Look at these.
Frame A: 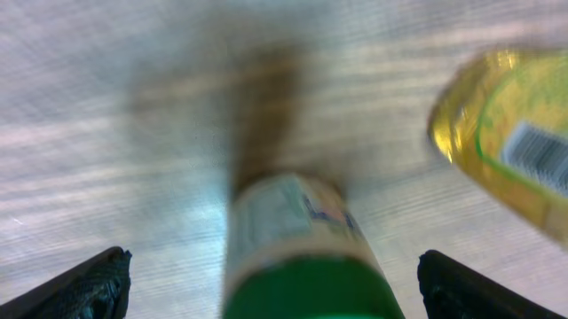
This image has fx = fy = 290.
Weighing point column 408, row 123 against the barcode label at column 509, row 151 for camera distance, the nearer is the barcode label at column 509, row 151.
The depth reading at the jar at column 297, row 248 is 9.9 cm.
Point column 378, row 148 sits 15.1 cm from the camera.
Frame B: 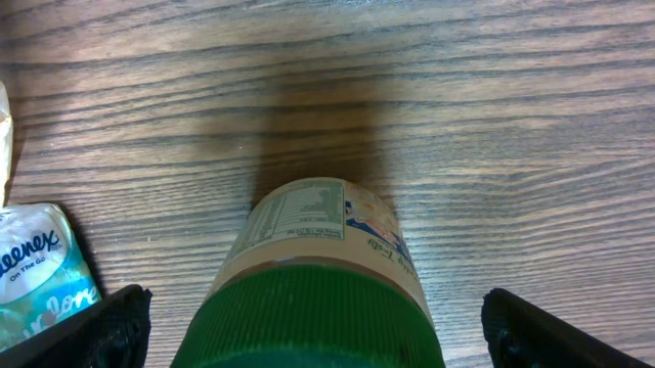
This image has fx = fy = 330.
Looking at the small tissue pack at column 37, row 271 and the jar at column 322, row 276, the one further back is the small tissue pack.
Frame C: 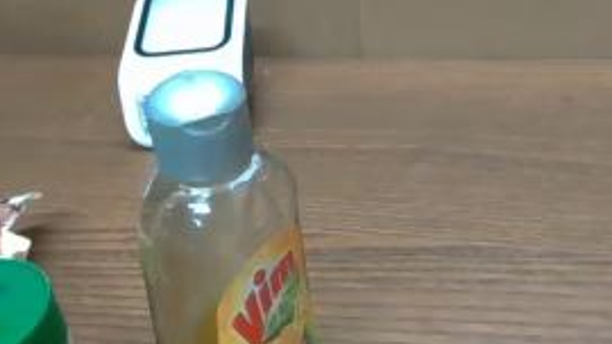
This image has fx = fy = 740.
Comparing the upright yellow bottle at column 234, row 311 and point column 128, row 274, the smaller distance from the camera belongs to the upright yellow bottle at column 234, row 311.
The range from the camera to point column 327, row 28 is 64.0 cm.
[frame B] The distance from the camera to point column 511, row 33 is 11.3 cm.
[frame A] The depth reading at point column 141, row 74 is 12.0 cm.
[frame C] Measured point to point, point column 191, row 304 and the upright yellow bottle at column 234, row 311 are 1.4 cm apart.
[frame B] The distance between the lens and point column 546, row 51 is 11.4 cm.
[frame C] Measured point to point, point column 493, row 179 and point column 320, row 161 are 11.4 cm apart.
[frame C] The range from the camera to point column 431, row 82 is 58.6 cm.
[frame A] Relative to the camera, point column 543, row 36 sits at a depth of 13.5 cm.
